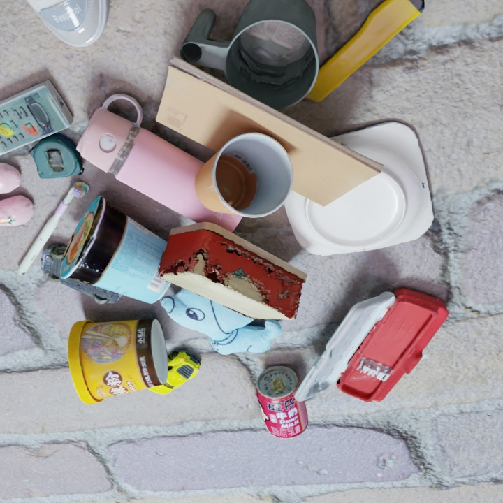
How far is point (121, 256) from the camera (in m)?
0.741
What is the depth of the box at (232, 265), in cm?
75.8
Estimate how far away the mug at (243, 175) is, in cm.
64.7
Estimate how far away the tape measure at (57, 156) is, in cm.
76.0
